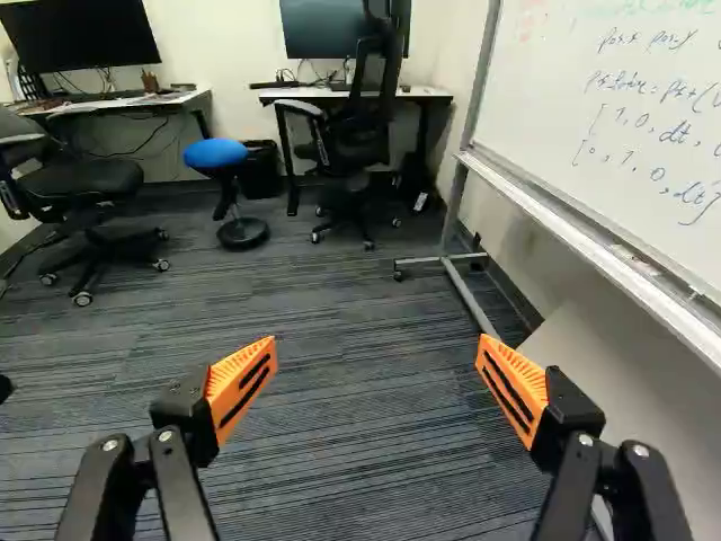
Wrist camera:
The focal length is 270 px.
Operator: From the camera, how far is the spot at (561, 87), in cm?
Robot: 66.7 cm
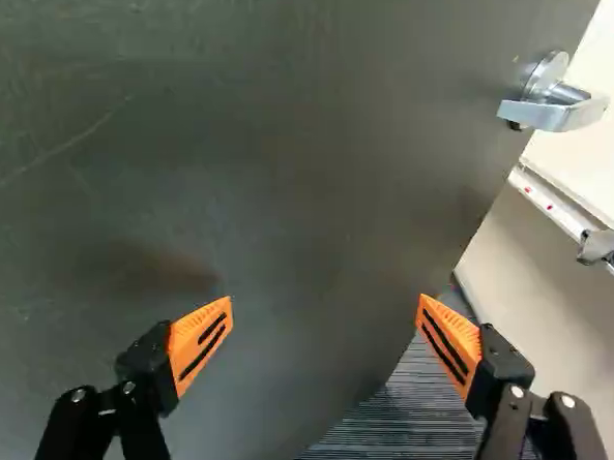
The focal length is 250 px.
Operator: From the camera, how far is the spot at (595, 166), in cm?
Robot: 61.9 cm
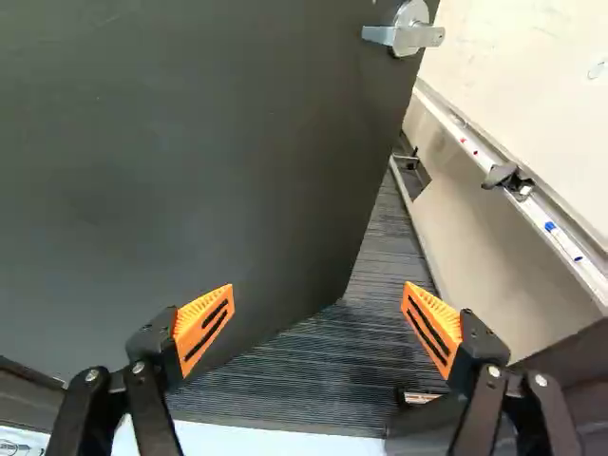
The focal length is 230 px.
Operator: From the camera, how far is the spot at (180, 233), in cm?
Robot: 44.0 cm
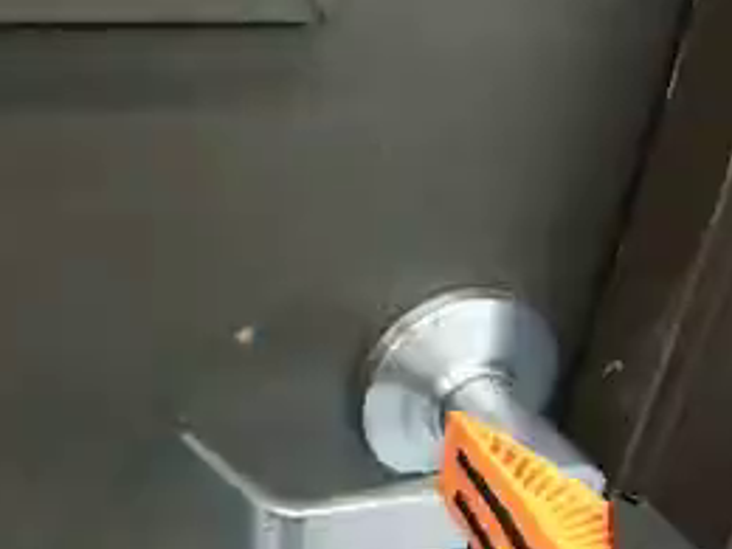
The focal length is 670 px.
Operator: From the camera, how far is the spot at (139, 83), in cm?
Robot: 20.1 cm
